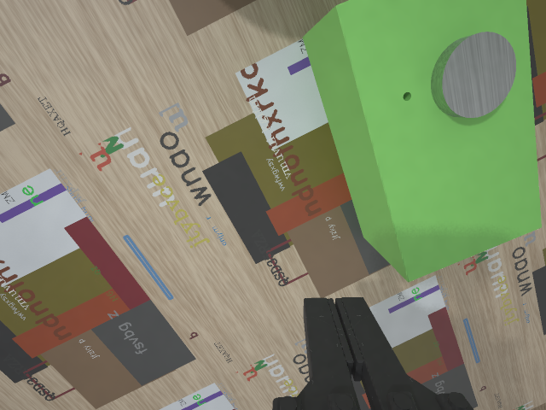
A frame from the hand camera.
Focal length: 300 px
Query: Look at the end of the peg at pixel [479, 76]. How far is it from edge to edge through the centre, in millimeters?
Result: 36
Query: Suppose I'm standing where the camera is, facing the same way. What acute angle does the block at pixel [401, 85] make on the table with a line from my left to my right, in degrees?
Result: 69
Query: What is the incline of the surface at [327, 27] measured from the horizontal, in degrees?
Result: 90
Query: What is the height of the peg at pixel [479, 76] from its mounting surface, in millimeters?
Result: 8
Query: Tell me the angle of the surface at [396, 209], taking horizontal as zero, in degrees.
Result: 0
